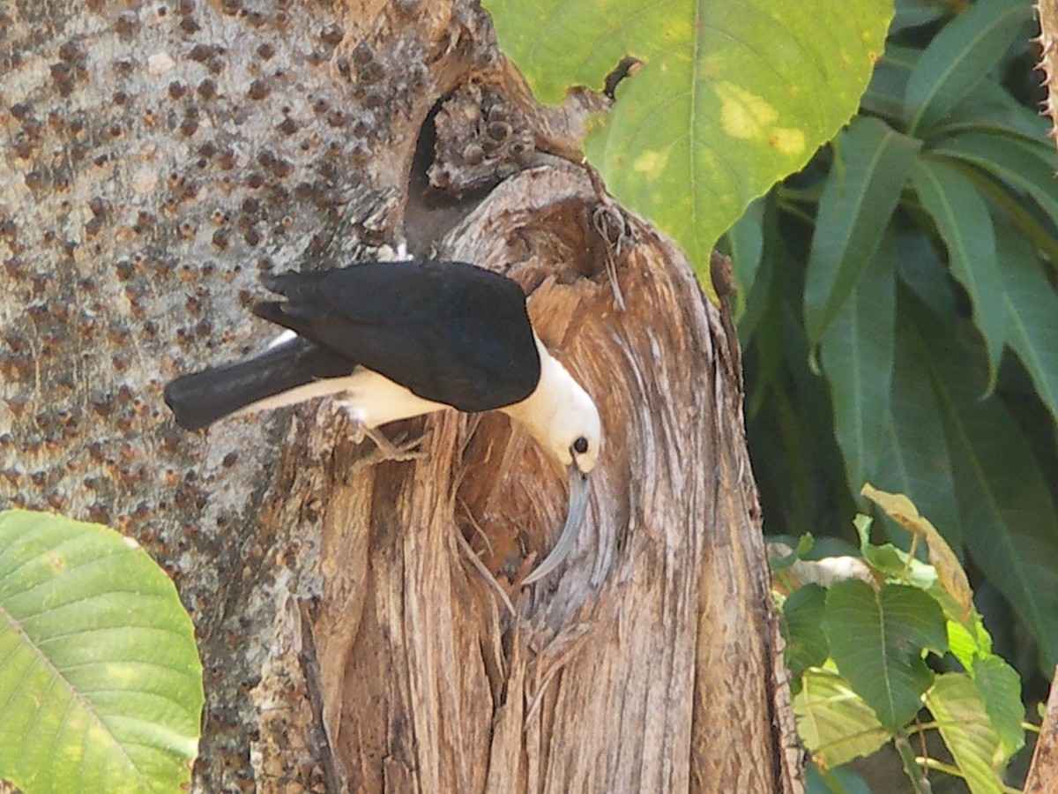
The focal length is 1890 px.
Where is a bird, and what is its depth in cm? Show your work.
Pixel: (408, 361)
Edges: (174, 380), (592, 402)
Size in pixels = sqrt((592 - 174)**2 + (402 - 380)**2) = 419 px
Physical size ~ 21.3 cm
Distance = focal length * physical size / size in pixels = 1890 * 21.3 / 419 = 96.1 cm
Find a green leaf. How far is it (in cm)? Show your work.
Pixel: (861, 367)
Edges: (853, 492), (882, 247)
Size in pixels = sqrt((882 - 853)**2 + (492 - 247)**2) = 247 px
Physical size ~ 18.2 cm
Distance = focal length * physical size / size in pixels = 1890 * 18.2 / 247 = 139.3 cm
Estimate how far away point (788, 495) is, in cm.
161.4
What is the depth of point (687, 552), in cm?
99.2
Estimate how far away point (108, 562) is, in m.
0.585
